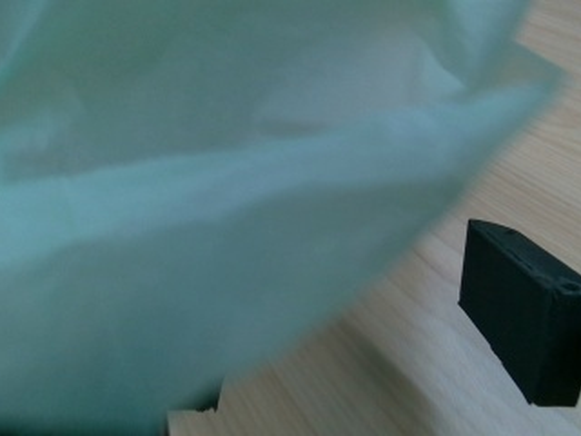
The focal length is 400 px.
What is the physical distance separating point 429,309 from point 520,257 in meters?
0.07

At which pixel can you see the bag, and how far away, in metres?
(162, 226), 0.169 metres

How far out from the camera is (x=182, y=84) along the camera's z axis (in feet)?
0.70

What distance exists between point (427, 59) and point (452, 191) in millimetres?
108

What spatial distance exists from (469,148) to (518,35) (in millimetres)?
141

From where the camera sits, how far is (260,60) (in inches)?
8.69

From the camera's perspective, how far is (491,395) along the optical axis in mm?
115

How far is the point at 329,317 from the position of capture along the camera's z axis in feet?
0.43

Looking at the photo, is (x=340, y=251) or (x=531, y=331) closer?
(x=531, y=331)

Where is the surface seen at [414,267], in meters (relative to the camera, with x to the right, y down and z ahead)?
(0.048, 0.019, 0.148)

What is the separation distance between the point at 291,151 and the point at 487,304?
0.13 metres

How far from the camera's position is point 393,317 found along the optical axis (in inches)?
5.34

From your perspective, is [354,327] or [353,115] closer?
[354,327]

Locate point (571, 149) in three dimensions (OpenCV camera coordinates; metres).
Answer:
(0.140, -0.034, 0.185)

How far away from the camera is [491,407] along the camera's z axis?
0.371 ft

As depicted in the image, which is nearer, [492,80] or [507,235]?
[507,235]

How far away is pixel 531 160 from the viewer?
0.598 feet

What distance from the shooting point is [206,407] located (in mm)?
106
